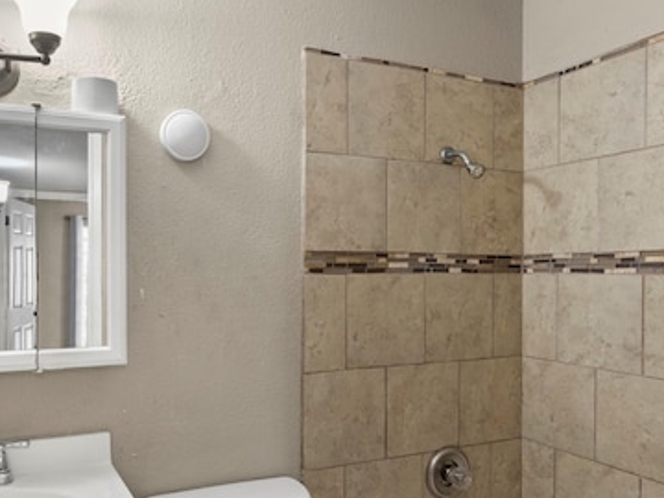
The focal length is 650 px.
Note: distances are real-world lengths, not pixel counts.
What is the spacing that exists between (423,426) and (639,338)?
68 centimetres

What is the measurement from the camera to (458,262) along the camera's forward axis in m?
2.19

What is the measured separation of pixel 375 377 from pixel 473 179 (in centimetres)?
74

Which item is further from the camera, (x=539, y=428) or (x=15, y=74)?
(x=539, y=428)

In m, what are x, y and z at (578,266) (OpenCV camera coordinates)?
(0.77, 0.06, 2.12)

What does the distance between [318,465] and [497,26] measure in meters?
1.58

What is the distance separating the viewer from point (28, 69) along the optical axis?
5.23 ft

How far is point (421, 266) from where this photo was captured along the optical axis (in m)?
2.11

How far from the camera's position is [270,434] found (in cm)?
187

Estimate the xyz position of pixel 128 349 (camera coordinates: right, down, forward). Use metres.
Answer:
(-0.55, 0.27, 1.68)

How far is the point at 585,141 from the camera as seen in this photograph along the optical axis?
2124 mm

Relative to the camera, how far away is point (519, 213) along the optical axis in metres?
2.33

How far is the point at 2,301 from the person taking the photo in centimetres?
152

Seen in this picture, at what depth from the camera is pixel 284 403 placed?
1901 mm

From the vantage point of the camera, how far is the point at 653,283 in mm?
1895

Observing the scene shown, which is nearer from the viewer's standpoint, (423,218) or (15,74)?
(15,74)

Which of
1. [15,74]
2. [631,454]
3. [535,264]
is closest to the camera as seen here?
[15,74]

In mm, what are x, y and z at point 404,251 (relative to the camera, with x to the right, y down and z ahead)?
(226, 11, 2084)

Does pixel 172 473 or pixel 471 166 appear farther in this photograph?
pixel 471 166

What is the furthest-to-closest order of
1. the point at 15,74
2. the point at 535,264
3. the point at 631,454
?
the point at 535,264 → the point at 631,454 → the point at 15,74

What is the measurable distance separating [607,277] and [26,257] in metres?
1.65

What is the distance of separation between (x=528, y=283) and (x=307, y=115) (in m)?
0.98

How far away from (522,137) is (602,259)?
1.76 feet
